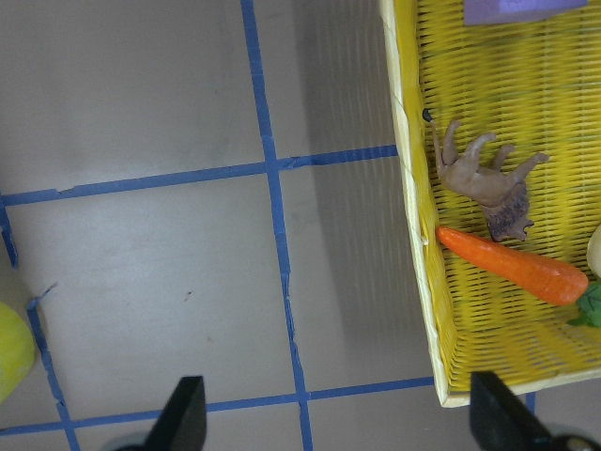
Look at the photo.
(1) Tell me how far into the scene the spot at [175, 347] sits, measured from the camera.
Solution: 42.4cm
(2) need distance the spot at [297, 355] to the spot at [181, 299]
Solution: 12.5cm
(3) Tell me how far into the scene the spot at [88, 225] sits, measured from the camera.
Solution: 38.9cm
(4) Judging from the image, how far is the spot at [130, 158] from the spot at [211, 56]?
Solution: 11.0cm
